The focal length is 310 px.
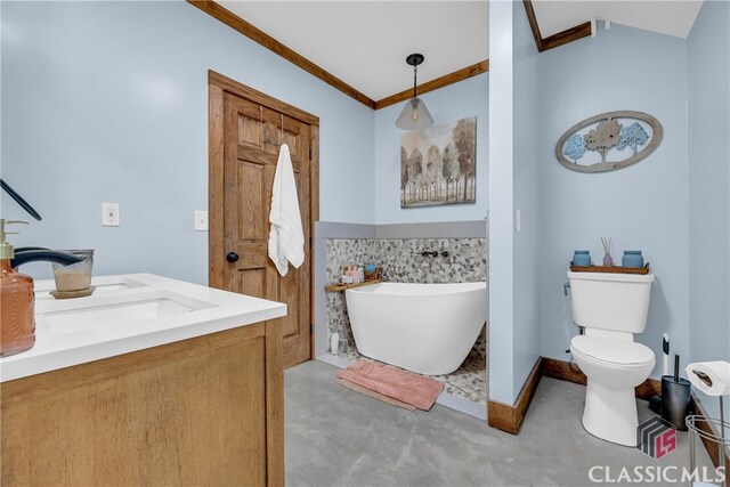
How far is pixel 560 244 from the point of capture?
87.6 inches

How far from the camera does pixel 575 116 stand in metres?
2.18

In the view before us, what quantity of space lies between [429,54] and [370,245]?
1.75m

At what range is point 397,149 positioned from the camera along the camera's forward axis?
122 inches

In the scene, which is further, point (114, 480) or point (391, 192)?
point (391, 192)

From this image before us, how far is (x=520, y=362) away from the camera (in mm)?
1732

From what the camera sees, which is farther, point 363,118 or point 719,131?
point 363,118

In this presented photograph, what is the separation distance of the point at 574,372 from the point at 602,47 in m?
2.22

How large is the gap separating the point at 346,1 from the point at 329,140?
3.35ft

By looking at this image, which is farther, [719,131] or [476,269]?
[476,269]

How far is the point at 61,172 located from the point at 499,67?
215cm

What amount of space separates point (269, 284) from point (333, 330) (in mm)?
775

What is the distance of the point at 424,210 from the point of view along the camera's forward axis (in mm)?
2936

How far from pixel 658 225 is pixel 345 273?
223 centimetres

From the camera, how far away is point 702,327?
1609 mm

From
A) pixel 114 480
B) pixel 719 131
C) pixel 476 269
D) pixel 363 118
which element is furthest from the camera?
pixel 363 118

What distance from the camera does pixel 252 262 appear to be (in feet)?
7.17

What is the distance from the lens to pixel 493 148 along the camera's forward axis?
1.64 metres

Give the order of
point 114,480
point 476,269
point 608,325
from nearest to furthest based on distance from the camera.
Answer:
point 114,480 → point 608,325 → point 476,269

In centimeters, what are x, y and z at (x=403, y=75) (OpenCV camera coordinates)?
(34, -148, 273)

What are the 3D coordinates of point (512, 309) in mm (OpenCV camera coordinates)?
(767, 343, 1606)

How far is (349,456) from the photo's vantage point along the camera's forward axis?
143 cm

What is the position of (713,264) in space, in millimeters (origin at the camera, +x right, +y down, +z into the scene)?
(1672, 98, 1484)
